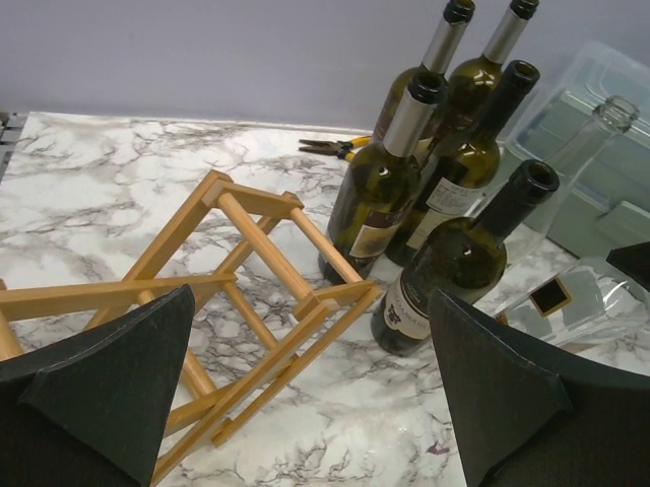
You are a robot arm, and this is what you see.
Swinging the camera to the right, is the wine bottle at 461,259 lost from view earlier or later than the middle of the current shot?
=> later
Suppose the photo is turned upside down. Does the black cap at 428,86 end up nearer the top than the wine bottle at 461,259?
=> no
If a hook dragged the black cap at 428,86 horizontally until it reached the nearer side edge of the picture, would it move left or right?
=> right
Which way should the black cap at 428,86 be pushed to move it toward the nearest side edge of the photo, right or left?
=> right
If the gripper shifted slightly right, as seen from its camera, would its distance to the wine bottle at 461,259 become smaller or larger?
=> smaller
